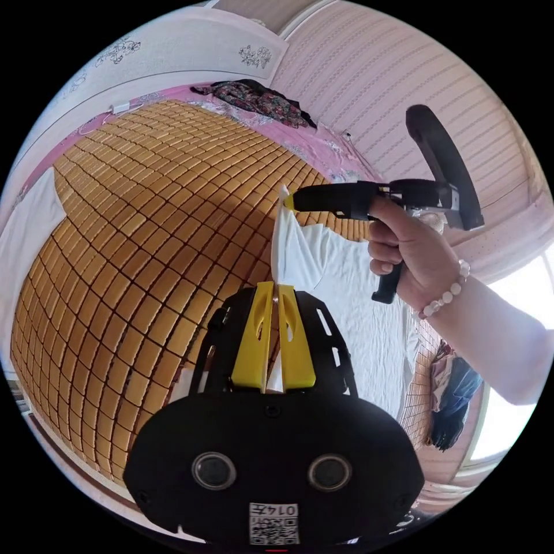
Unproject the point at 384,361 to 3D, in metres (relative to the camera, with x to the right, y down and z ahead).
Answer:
(0.270, 0.199, 0.333)

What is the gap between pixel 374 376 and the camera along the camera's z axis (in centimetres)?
29.9

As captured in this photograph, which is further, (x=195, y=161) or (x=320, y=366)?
(x=195, y=161)

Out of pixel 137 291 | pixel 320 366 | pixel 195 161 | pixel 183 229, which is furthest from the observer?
pixel 195 161

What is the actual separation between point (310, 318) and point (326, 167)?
659 mm

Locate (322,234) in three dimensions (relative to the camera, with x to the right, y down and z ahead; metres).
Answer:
(0.094, -0.103, 0.333)

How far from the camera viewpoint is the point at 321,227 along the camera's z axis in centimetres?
33.7

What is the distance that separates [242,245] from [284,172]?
0.866 feet

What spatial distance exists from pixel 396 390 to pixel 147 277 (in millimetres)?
612

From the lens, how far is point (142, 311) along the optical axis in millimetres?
147

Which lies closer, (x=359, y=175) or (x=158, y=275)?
(x=158, y=275)

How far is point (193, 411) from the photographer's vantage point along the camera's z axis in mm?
42

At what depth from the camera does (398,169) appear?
108.6 centimetres

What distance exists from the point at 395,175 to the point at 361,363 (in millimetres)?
1798

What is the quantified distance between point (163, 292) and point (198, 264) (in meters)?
0.059

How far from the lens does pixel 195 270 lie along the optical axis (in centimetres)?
19.7

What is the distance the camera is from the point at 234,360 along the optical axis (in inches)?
2.61

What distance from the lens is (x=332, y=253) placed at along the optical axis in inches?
13.24

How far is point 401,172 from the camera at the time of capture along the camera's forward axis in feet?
3.581

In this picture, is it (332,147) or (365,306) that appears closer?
(365,306)

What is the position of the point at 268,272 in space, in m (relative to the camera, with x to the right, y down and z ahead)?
(-0.016, -0.016, 0.249)

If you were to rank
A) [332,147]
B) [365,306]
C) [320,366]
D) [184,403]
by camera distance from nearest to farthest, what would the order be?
[184,403] → [320,366] → [365,306] → [332,147]

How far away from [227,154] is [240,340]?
400 millimetres
